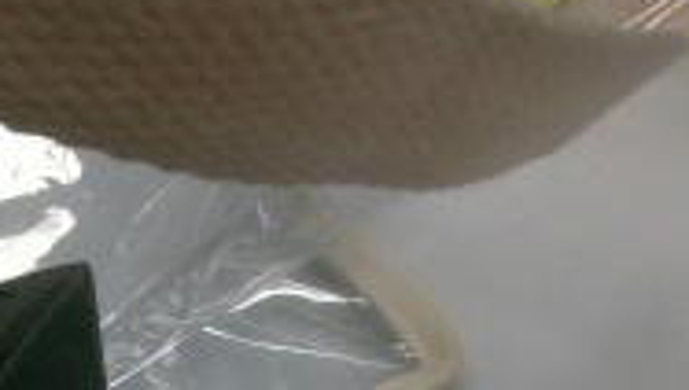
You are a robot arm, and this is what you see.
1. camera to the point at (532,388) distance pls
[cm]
18.6 centimetres
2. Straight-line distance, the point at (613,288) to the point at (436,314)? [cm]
5.6 centimetres
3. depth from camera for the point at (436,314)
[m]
0.196 metres
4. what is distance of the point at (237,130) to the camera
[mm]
62 millimetres
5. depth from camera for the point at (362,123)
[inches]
2.6 inches
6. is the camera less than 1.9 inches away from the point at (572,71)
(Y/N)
N
